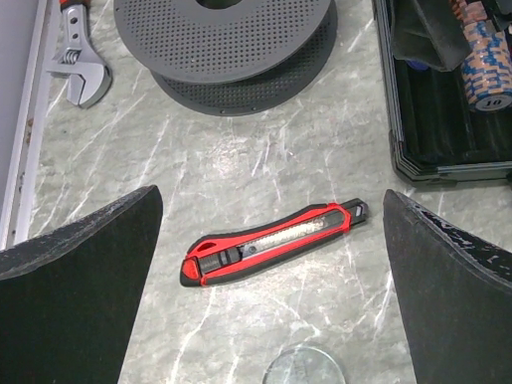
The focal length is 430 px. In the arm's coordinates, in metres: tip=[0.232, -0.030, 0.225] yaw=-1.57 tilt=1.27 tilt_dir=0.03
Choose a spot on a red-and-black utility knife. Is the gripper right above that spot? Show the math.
Red-and-black utility knife: pixel (270, 243)
Spot straight below the gripper: (309, 268)
Gap right in the picture ≈ -0.031 m
Gap up in the picture ≈ 0.018 m
Picture right, in the arm's axes = (cos(yaw), sin(yaw)) = (cos(-1.57), sin(-1.57)) = (0.001, -1.000)
Picture up, in the arm's axes = (-sin(yaw), cos(yaw)) = (1.000, 0.001)
Move = gap right × picture right + gap up × picture up = -0.031 × (0.001, -1.000) + 0.018 × (1.000, 0.001) = (0.018, 0.031) m
New position = tip + move = (0.232, -0.030) + (0.018, 0.031) = (0.250, 0.001) m
Distance to move = √(0.018² + 0.031²) = 0.036 m
Lined up (within 0.02 m)? 0.036 ≥ 0.02, so no
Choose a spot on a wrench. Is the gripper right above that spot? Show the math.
Wrench: pixel (76, 17)
Spot straight below the gripper: (309, 268)
Gap right in the picture ≈ -0.247 m
Gap up in the picture ≈ 0.259 m
Picture right, in the arm's axes = (cos(yaw), sin(yaw)) = (cos(-1.57), sin(-1.57)) = (0.001, -1.000)
Picture up, in the arm's axes = (-sin(yaw), cos(yaw)) = (1.000, 0.001)
Move = gap right × picture right + gap up × picture up = -0.247 × (0.001, -1.000) + 0.259 × (1.000, 0.001) = (0.259, 0.247) m
New position = tip + move = (0.232, -0.030) + (0.259, 0.247) = (0.491, 0.217) m
Distance to move = √(0.259² + 0.247²) = 0.358 m
Lined up (within 0.02 m)? 0.358 ≥ 0.02, so no
